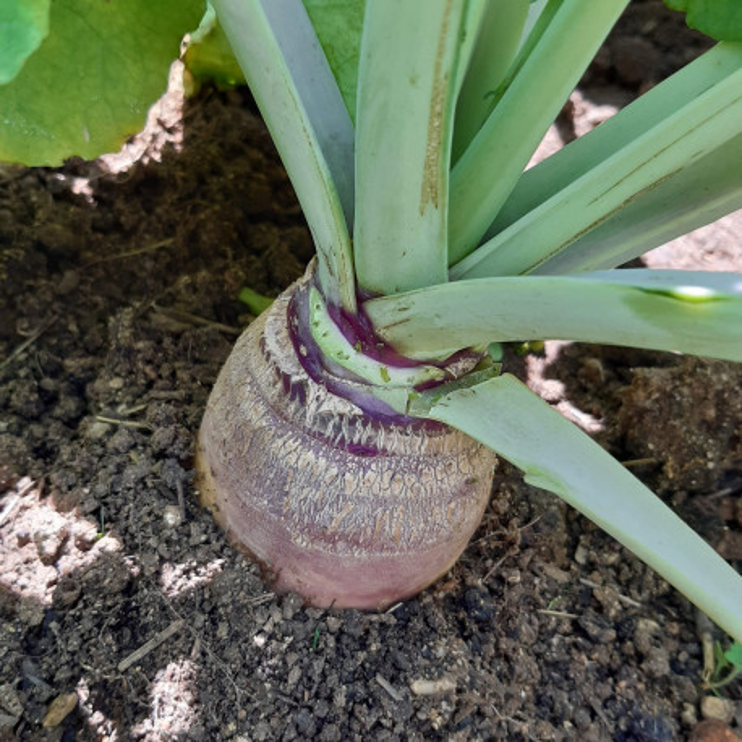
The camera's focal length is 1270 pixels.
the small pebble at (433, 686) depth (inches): 19
